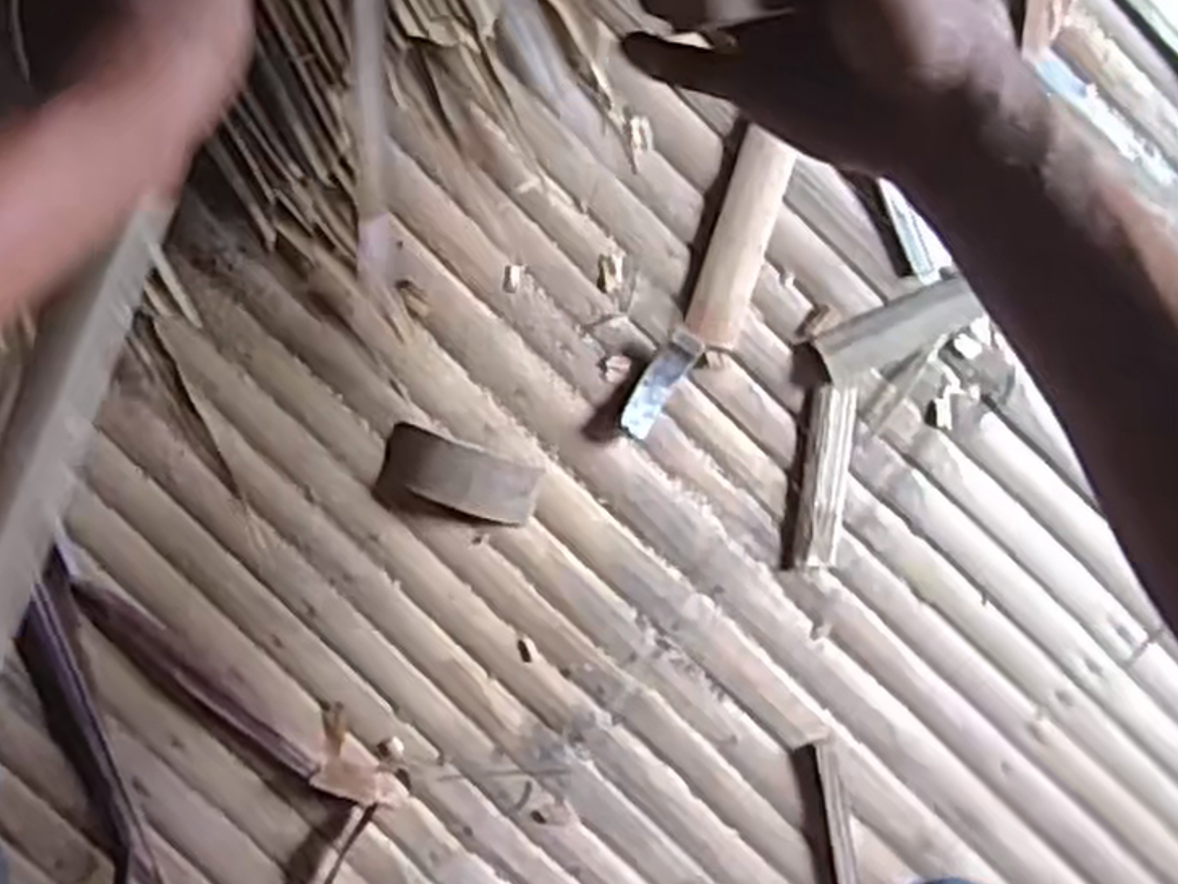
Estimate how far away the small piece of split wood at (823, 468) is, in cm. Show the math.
Edges: (837, 385), (809, 575)
Real size ~ 9.3 cm
Size in pixels = sqrt((837 - 809)**2 + (575 - 385)**2) = 192 px
Focal length ~ 1140 px
Depth = focal length * real size / size in pixels = 1140 * 9.3 / 192 = 55.2 cm
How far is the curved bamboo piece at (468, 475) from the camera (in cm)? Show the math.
Edges: (381, 461), (535, 503)
Real size ~ 7.5 cm
Size in pixels = sqrt((535 - 381)**2 + (503 - 461)**2) = 160 px
Depth = focal length * real size / size in pixels = 1140 * 7.5 / 160 = 53.4 cm
